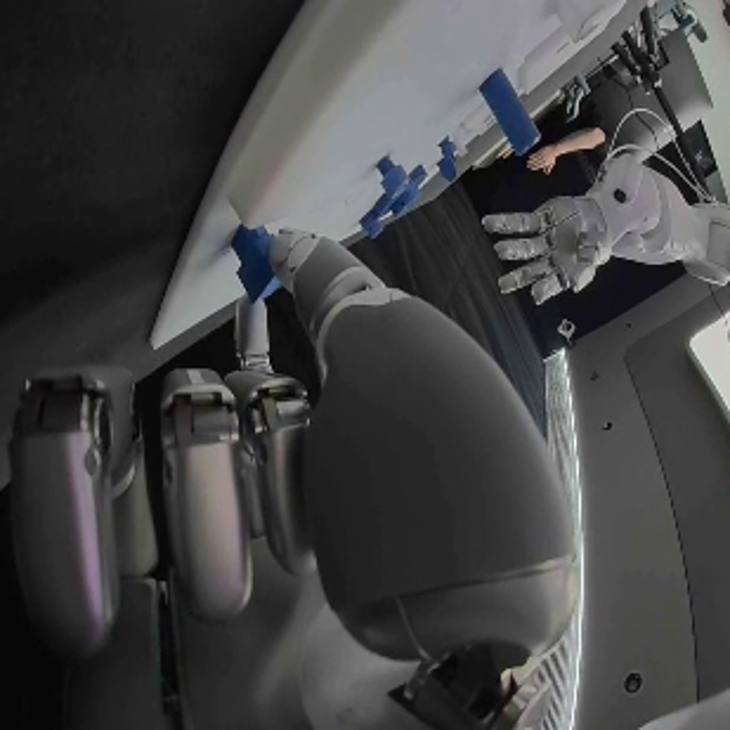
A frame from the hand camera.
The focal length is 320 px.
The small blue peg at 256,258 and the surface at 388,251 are 97 cm apart.
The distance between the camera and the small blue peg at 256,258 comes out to 12 cm.
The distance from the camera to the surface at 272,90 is 7 cm.
